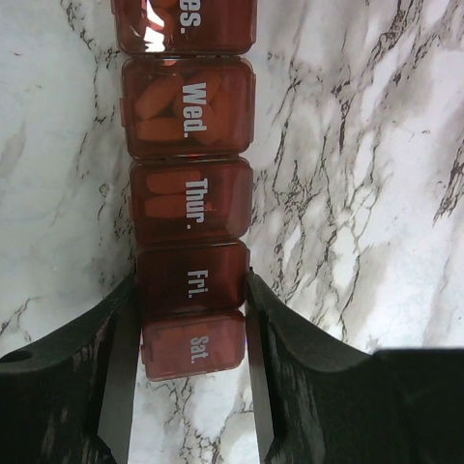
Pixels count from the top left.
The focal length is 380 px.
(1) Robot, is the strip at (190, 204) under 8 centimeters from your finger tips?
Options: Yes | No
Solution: Yes
